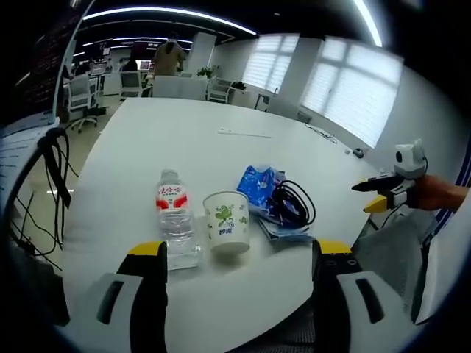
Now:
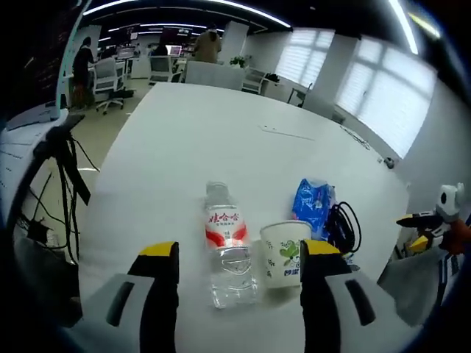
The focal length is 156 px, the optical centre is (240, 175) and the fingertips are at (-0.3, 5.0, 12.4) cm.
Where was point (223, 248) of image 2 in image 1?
[166, 212]
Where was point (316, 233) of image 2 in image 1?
[258, 207]
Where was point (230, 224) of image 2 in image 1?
[173, 194]
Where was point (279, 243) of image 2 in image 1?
[214, 208]
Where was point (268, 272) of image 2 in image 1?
[209, 235]
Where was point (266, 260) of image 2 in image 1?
[207, 226]
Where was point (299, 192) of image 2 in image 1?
[245, 177]
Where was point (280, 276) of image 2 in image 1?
[216, 236]
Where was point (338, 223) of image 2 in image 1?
[289, 201]
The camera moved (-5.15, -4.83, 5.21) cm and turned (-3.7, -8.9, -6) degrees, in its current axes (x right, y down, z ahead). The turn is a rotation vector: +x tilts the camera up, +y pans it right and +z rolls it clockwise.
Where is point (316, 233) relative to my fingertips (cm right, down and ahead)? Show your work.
Match in image 1: (258, 207)
Lens distortion: too large to triangulate
Estimated depth ≈ 21.4 cm
Right of the camera ≈ 12.1 cm
Down from the camera ≈ 9.2 cm
Offset = (right, down, depth) − fingertips = (12.1, 9.2, 21.4) − (-0.3, 5.0, 12.4) = (12.4, 4.2, 9.0) cm
Would the fingertips close on that exact spot? no
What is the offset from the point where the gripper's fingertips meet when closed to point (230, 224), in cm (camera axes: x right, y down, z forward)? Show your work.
Match in image 1: (173, 194)
Lens distortion: small
With the camera's turn undone = (173, 194) rotated by (3.7, 8.9, 6) degrees = (199, 178)
Shift in y = 178 − 224 = -46 px
Pixels from centre = 178 − 175 = 3 px
Depth = (focal length × move down − pixels from centre × move ahead) ÷ shift = (156 × (-4.83) − 3 × 5.21) ÷ (-46) = (-753.48 − 15.63) ÷ (-46) = -769.11 ÷ (-46) = 16.7 cm
Right of the camera ≈ -1.1 cm
Down from the camera ≈ 5.4 cm
Offset = (right, down, depth) − fingertips = (-1.1, 5.4, 16.7) − (-0.3, 5.0, 12.4) = (-0.8, 0.4, 4.3) cm
Would the fingertips close on that exact spot? no
